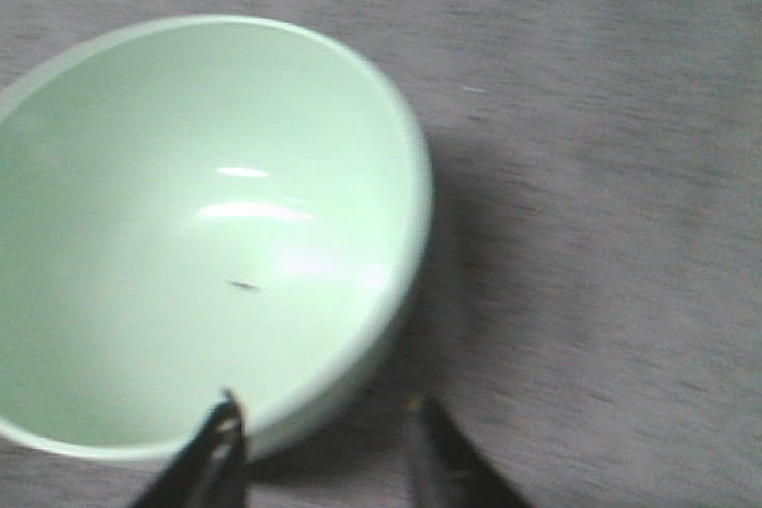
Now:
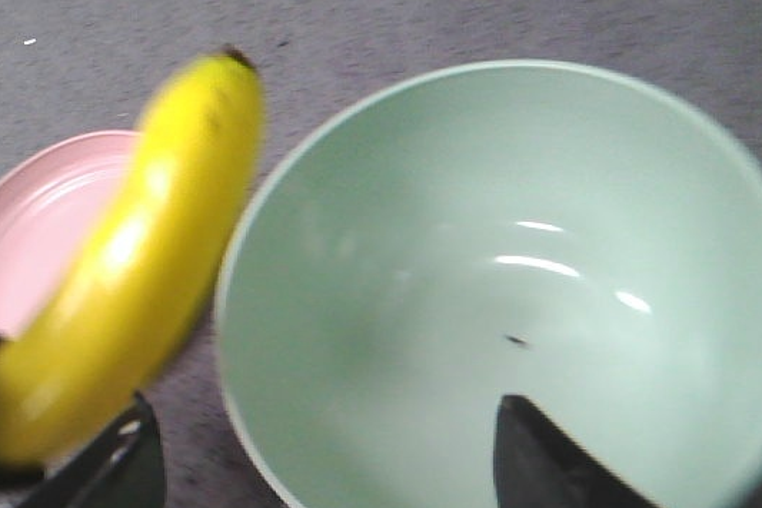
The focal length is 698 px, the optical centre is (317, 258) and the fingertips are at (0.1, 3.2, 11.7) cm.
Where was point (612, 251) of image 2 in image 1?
[313, 189]
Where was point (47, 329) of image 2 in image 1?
out of view
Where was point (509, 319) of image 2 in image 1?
[236, 266]
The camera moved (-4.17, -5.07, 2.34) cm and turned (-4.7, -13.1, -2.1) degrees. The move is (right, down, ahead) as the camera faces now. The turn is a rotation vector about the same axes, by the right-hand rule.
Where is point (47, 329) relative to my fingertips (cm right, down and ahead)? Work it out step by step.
In image 1: out of view, so can't triangulate
Depth by eye ≈ 21.3 cm
Right of the camera = (x - centre x) * depth / focal length = (47 - 317) * 21.3 / 698 = -8.2 cm
Down from the camera = (y - centre y) * depth / focal length = (329 - 258) * 21.3 / 698 = 2.2 cm
Offset = (right, down, depth) - fingertips = (-8.2, 2.2, 21.3) - (0.1, 3.2, 11.7) = (-8.3, -1.0, 9.6) cm
If I closed now, would that point be between the fingertips? no
